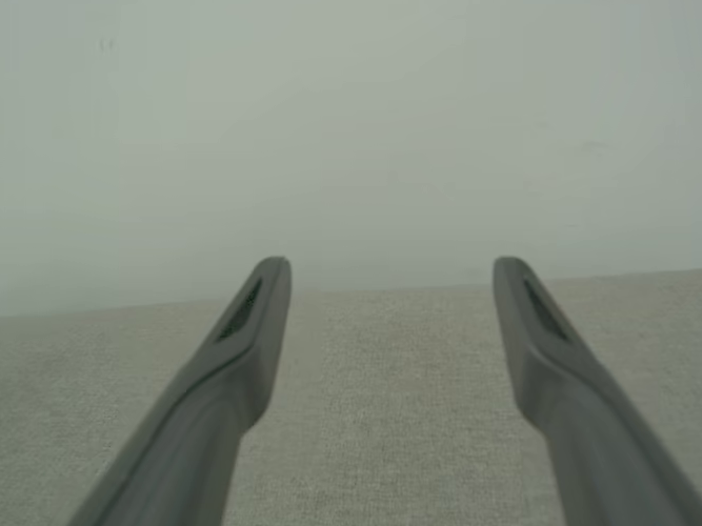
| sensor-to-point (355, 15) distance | 54.4 cm. |
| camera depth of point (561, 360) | 7.8 cm. |
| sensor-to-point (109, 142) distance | 66.0 cm. |
